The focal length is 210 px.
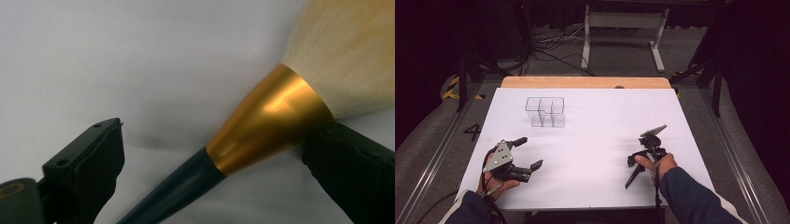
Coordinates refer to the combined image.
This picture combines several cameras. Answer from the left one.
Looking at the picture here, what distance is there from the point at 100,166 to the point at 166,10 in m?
0.08

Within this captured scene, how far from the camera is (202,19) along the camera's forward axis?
0.10 m

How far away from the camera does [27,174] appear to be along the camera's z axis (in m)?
0.12

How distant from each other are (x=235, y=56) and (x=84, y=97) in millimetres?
84

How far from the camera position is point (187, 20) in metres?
0.10

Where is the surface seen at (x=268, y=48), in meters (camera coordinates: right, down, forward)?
(0.033, -0.029, 0.097)

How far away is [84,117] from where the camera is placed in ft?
0.38

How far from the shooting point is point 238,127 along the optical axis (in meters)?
0.09

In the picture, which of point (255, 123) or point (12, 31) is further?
point (12, 31)

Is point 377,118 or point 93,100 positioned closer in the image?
point 377,118

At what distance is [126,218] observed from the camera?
0.10 metres

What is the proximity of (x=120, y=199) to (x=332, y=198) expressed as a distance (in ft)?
0.34

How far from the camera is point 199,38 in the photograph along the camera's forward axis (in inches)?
3.98

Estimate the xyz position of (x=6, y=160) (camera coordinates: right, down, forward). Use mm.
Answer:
(-118, 30, 126)

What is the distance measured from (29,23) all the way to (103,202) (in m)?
0.11

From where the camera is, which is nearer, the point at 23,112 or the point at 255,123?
the point at 255,123

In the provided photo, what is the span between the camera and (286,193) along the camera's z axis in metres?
0.10

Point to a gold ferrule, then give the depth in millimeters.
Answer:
(271, 123), 81 millimeters
